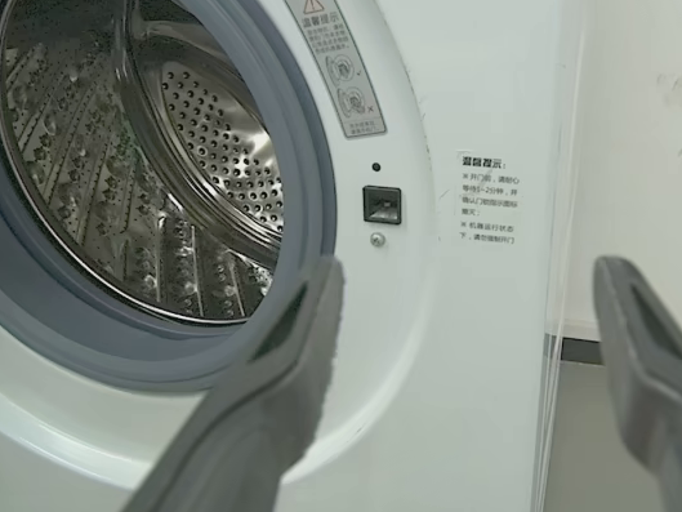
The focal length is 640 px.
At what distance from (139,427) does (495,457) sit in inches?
11.44

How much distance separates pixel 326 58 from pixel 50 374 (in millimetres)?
360

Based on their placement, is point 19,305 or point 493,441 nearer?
point 493,441

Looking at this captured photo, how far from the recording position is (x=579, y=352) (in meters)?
0.982

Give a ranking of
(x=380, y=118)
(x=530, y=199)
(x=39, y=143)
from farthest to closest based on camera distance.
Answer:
(x=39, y=143) > (x=380, y=118) > (x=530, y=199)

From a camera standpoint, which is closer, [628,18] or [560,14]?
[560,14]

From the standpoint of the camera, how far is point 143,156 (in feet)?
2.729

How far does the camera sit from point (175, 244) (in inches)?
30.60

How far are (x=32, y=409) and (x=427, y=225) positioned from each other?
0.398 meters

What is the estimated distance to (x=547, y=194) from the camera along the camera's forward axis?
30.9 centimetres

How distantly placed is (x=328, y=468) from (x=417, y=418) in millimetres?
85

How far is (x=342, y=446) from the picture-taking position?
43.6 cm

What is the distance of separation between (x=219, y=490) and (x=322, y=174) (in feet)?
1.029

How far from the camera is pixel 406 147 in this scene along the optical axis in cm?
34.7

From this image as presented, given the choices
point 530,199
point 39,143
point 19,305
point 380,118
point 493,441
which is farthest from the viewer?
point 39,143

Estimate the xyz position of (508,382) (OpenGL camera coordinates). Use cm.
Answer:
(9.8, -7.4, -36.4)

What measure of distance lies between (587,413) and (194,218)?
604mm

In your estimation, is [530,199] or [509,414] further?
[509,414]

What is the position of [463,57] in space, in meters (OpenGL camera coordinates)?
(0.058, 0.096, -0.297)

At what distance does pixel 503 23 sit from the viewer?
0.283 meters

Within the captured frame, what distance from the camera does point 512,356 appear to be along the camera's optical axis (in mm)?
355

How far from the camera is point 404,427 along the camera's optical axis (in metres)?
0.406

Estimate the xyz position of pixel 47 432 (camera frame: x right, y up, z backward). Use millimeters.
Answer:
(-239, -145, -573)
